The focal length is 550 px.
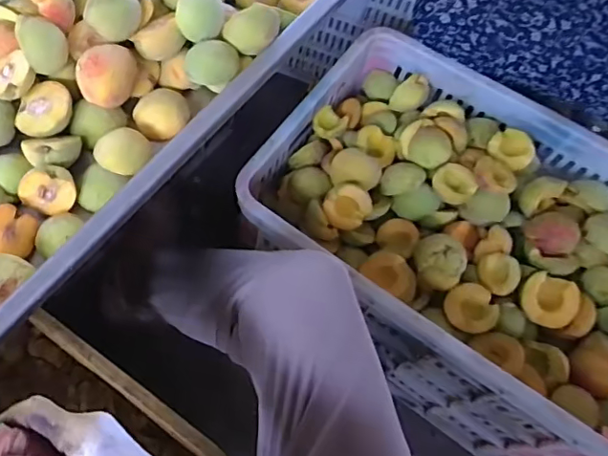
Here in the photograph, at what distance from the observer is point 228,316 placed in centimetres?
56.3

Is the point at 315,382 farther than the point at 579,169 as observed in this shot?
No

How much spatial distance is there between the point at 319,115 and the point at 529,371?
413 mm

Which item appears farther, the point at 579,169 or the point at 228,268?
the point at 579,169

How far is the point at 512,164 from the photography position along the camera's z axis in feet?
2.54

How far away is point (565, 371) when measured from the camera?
2.262 ft

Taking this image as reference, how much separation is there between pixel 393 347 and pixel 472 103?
1.188ft

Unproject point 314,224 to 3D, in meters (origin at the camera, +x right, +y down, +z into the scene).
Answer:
(0.006, -0.006, 0.720)

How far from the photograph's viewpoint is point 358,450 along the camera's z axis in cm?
47.8

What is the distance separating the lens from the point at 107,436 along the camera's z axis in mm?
349

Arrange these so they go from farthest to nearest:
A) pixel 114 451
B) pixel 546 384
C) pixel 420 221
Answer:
pixel 420 221 → pixel 546 384 → pixel 114 451

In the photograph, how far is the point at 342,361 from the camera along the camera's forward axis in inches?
18.99

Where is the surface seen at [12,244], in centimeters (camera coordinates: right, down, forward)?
(-27.8, 1.6, 48.4)

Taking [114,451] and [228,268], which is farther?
[228,268]

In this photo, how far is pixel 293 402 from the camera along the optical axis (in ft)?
1.61

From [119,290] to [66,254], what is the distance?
1.273 feet

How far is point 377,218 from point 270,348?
321mm

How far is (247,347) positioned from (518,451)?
42.5 centimetres

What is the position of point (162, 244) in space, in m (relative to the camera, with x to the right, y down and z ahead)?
(-0.235, 0.026, 0.873)

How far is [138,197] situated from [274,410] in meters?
0.23

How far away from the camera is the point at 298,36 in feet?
1.93

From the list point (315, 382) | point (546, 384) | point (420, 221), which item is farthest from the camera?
point (420, 221)

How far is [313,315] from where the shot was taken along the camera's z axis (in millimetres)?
492
